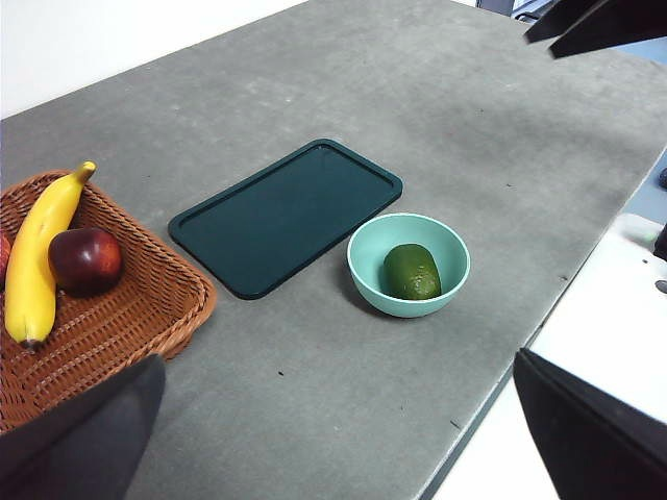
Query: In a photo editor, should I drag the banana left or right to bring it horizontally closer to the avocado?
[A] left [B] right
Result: B
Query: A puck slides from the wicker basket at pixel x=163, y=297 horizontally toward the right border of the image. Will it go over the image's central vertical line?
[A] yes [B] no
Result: A
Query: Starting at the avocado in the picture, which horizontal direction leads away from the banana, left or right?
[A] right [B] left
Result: A
